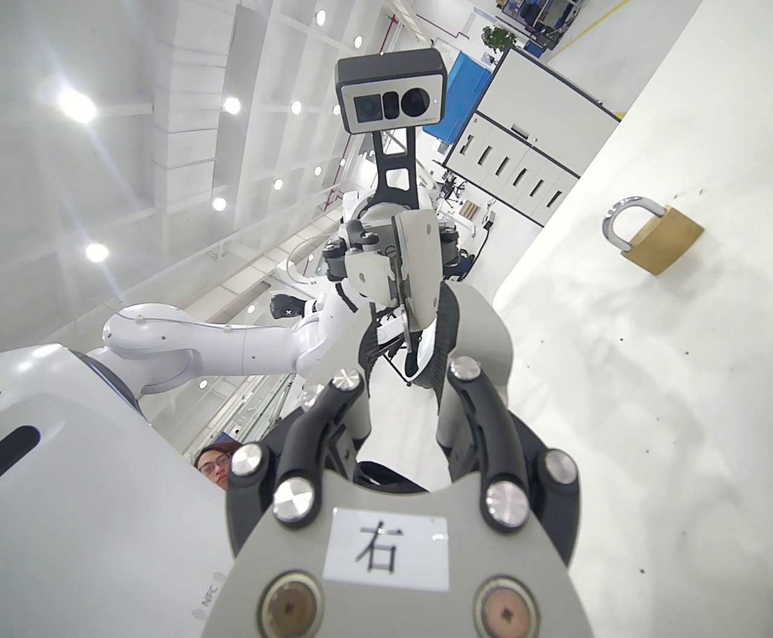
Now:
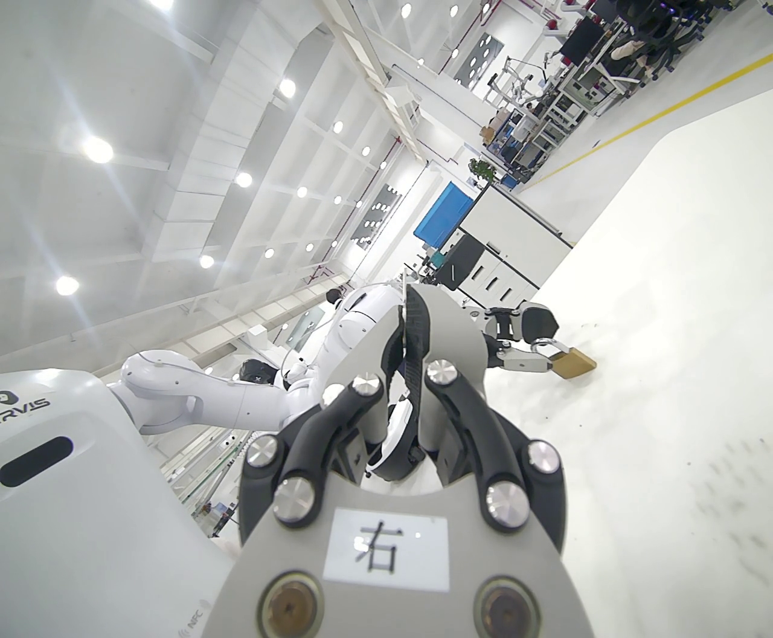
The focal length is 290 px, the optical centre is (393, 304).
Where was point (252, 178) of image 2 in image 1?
[240, 102]
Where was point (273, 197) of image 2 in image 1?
[268, 119]
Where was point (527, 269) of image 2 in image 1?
[562, 153]
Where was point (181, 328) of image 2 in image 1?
[212, 277]
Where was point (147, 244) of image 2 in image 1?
[154, 198]
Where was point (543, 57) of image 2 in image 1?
out of view
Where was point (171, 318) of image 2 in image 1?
[199, 268]
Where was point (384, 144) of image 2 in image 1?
[378, 28]
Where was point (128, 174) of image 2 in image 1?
[111, 127]
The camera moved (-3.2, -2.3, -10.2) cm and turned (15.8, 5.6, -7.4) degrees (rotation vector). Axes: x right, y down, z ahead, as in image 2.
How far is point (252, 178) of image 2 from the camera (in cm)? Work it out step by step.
Same point in image 1: (240, 102)
Lens distortion: too large to triangulate
Estimated depth ≈ 402.1 cm
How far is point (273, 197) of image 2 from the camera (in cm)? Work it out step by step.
Same point in image 1: (268, 119)
Lens distortion: too large to triangulate
Estimated depth ≈ 450.1 cm
